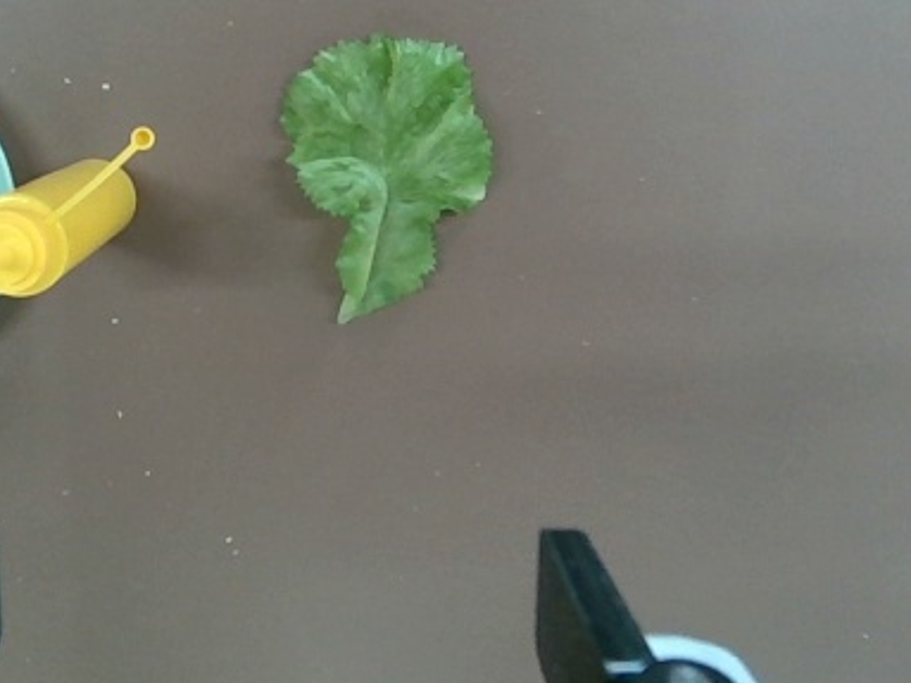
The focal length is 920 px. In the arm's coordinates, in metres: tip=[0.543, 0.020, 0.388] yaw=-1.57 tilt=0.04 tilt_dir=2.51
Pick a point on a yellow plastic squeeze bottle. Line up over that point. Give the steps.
Yellow plastic squeeze bottle: pixel (27, 239)
Spot straight below the gripper: (327, 217)
Gap right in the image ~ -0.126 m
Gap up in the image ~ 0.015 m, after correcting for the viewing angle (in raw pixels, the point is below the landing spot)
Image right, in the arm's axes = (cos(yaw), sin(yaw)) = (cos(-1.57), sin(-1.57)) = (0.001, -1.000)
Image up, in the arm's axes = (-sin(yaw), cos(yaw)) = (1.000, 0.001)
Move = gap right * image right + gap up * image up = -0.126 * (0.001, -1.000) + 0.015 * (1.000, 0.001) = (0.015, 0.126) m
Target = tip + move = (0.543, 0.020) + (0.015, 0.126) = (0.558, 0.146) m
Distance to move = sqrt(0.015**2 + 0.126**2) = 0.127 m
Lined up before the move (within 0.02 m)? 0.127 >= 0.02, so no
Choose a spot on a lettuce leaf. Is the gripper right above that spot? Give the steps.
Lettuce leaf: pixel (391, 155)
Spot straight below the gripper: (327, 217)
Gap right in the image ~ 0.038 m
Gap up in the image ~ 0.038 m
Image right, in the arm's axes = (cos(yaw), sin(yaw)) = (cos(-1.57), sin(-1.57)) = (0.001, -1.000)
Image up, in the arm's axes = (-sin(yaw), cos(yaw)) = (1.000, 0.001)
Move = gap right * image right + gap up * image up = 0.038 * (0.001, -1.000) + 0.038 * (1.000, 0.001) = (0.038, -0.038) m
Target = tip + move = (0.543, 0.020) + (0.038, -0.038) = (0.581, -0.018) m
Distance to move = sqrt(0.038**2 + (-0.038)**2) = 0.054 m
Lined up (within 0.02 m)? 0.054 >= 0.02, so no
